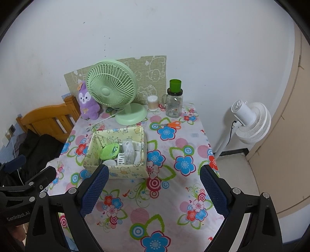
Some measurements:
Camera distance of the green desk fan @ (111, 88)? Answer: The range from the camera to the green desk fan @ (111, 88) is 38.7 cm.
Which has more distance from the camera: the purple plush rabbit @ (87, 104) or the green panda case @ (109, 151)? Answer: Of the green panda case @ (109, 151) and the purple plush rabbit @ (87, 104), the camera is farther from the purple plush rabbit.
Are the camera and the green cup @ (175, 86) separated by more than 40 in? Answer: No.
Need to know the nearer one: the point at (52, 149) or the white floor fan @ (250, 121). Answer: Of the point at (52, 149) and the white floor fan @ (250, 121), nearest the camera position is the white floor fan @ (250, 121).
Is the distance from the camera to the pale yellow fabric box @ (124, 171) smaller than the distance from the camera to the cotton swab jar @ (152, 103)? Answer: Yes.
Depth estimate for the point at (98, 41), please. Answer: The distance from the camera to the point at (98, 41) is 40.9 cm.
